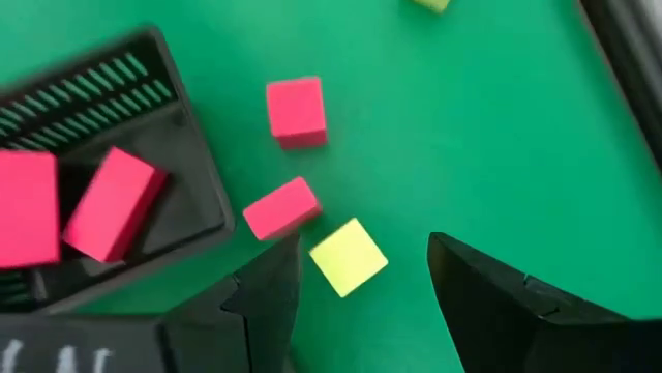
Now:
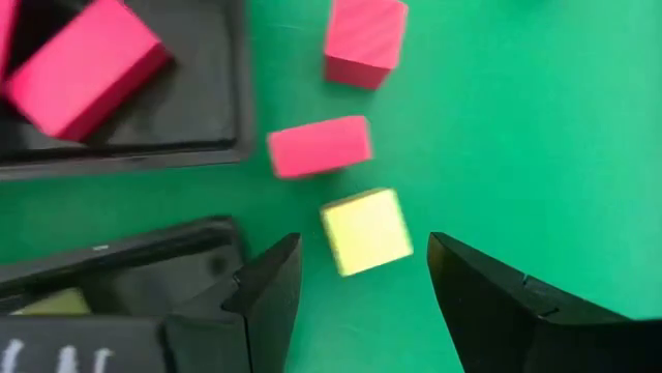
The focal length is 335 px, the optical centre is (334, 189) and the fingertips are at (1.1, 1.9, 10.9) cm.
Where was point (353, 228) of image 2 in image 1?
[337, 259]
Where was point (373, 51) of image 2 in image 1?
[306, 121]
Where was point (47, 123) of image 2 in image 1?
[97, 253]
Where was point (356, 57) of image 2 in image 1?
[295, 129]
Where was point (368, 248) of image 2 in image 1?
[352, 269]
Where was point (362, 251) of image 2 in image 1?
[348, 274]
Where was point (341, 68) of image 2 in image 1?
[290, 140]
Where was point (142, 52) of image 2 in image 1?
[146, 179]
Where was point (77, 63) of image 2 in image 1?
[106, 203]
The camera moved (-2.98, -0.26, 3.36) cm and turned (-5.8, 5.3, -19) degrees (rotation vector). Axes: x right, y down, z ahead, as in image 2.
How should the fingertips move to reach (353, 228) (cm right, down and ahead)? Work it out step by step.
Same point in image 1: (337, 259)
Lens distortion: small
Corrected for the turn = (337, 259) rotated by (5.8, -5.3, 19) degrees = (289, 217)
Shift in x = 289 - 353 = -64 px
Pixels from centre = 289 - 334 = -45 px
Depth = (focal length * move right - pixels from centre * move ahead) / shift = (335 * (-2.98) - (-45) * 3.36) / (-64) = (-998.3 - (-151.2)) / (-64) = -847.1 / (-64) = 13.2 cm
Right of the camera = (x - centre x) * depth / focal length = (353 - 334) * 13.2 / 335 = 0.7 cm
Down from the camera = (y - centre y) * depth / focal length = (228 - 189) * 13.2 / 335 = 1.5 cm
From the fingertips = (right, down, depth) - fingertips = (0.7, 1.5, 13.2) - (1.1, 1.9, 10.9) = (-0.4, -0.4, 2.3) cm
Is that point where the fingertips would close? no
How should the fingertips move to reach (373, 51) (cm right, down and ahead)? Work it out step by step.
Same point in image 1: (306, 121)
Lens distortion: small
Corrected for the turn = (306, 121) rotated by (5.8, -5.3, 19) degrees = (304, 74)
Shift in x = 304 - 373 = -69 px
Pixels from centre = 304 - 334 = -30 px
Depth = (focal length * move right - pixels from centre * move ahead) / shift = (335 * (-2.98) - (-30) * 3.36) / (-69) = (-998.3 - (-100.8)) / (-69) = -897.5 / (-69) = 13.0 cm
Right of the camera = (x - centre x) * depth / focal length = (373 - 334) * 13.0 / 335 = 1.5 cm
Down from the camera = (y - centre y) * depth / focal length = (51 - 189) * 13.0 / 335 = -5.4 cm
From the fingertips = (right, down, depth) - fingertips = (1.5, -5.4, 13.0) - (1.1, 1.9, 10.9) = (0.4, -7.3, 2.1) cm
Is that point where the fingertips would close? no
